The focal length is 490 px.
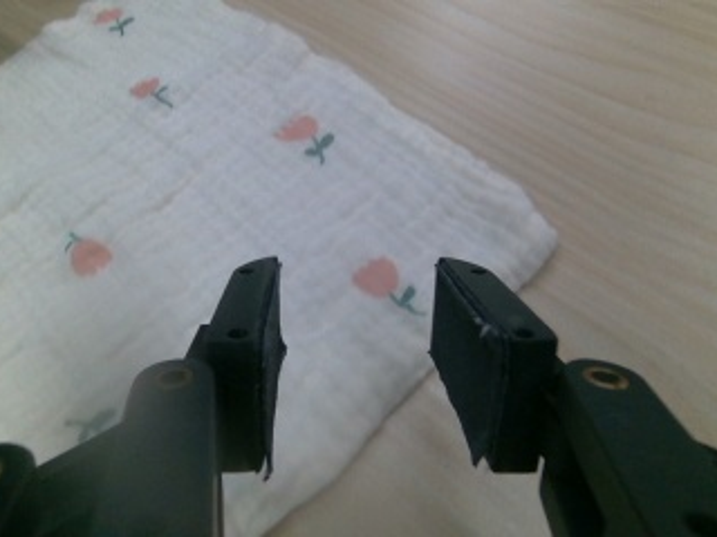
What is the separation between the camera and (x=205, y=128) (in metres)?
0.204

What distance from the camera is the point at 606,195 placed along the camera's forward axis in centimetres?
17.3

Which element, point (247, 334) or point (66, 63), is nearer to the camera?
point (247, 334)

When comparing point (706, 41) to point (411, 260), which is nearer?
point (411, 260)

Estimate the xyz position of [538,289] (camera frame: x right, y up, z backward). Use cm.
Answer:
(5.6, -0.7, -15.7)

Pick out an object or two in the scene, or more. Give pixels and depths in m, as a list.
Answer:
- cloth [122, 222]: 0.180 m

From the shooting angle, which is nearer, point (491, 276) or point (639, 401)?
point (639, 401)

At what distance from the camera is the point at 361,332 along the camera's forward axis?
0.502 ft

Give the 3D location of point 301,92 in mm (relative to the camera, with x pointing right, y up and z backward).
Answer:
(-25, 77, -210)

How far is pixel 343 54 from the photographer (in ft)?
0.728

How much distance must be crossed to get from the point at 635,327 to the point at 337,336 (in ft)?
0.286

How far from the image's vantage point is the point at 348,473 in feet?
0.435

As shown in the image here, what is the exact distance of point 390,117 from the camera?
0.198m

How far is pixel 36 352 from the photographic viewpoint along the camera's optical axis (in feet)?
0.511

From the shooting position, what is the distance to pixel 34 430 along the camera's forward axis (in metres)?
0.143

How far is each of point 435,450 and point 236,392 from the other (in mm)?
81

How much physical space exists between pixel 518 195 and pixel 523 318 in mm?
107

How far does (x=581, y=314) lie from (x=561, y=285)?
1.1 centimetres
